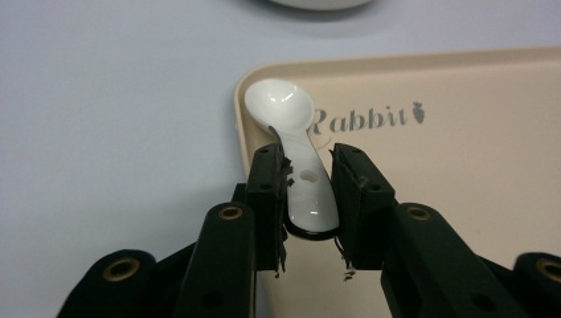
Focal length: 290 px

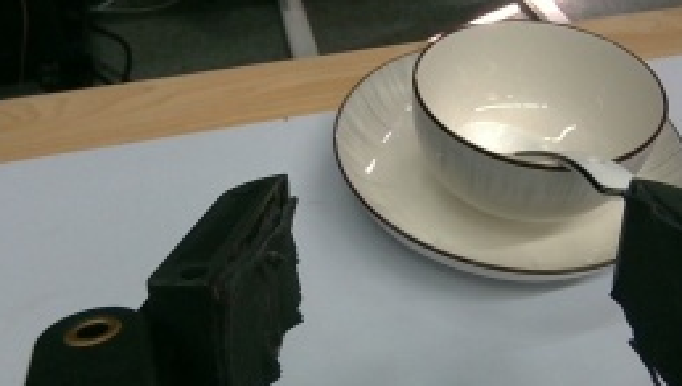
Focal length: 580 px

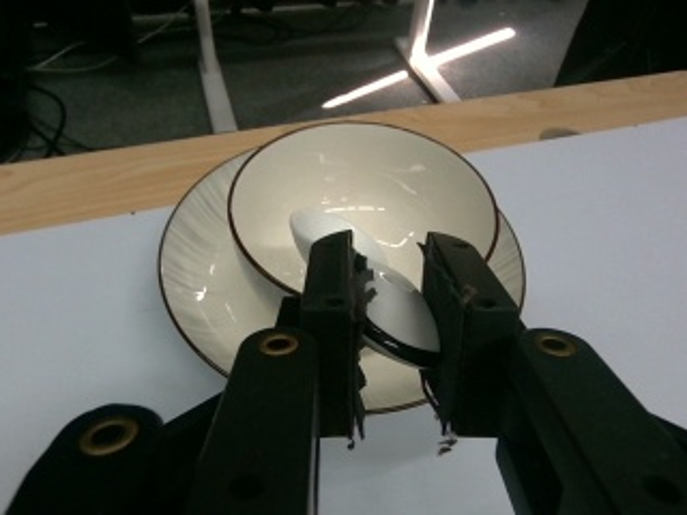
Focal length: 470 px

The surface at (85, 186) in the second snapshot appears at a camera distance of 32.4 cm.
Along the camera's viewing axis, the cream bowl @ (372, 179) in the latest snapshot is 24.2 cm out.
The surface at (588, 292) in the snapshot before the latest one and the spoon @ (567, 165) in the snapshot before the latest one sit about 7.7 cm from each other.
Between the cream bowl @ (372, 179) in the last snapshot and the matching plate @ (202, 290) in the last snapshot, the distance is 10.2 cm.
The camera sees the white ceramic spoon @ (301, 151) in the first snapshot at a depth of 12.5 cm.
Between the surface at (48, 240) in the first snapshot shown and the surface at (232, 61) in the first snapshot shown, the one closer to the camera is the surface at (48, 240) in the first snapshot shown.
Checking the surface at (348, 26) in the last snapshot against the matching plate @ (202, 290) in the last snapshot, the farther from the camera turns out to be the surface at (348, 26) in the last snapshot.
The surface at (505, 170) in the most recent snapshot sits 33.4 cm from the camera.
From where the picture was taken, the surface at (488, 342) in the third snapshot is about 7.8 cm away.
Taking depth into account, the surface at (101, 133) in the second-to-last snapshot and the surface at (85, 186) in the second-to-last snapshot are 7.7 cm apart.
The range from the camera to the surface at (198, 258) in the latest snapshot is 23.8 cm.
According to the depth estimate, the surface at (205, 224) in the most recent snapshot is 24.8 cm from the camera.
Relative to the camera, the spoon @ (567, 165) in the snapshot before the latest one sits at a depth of 21.2 cm.
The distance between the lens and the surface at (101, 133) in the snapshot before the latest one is 39.0 cm.
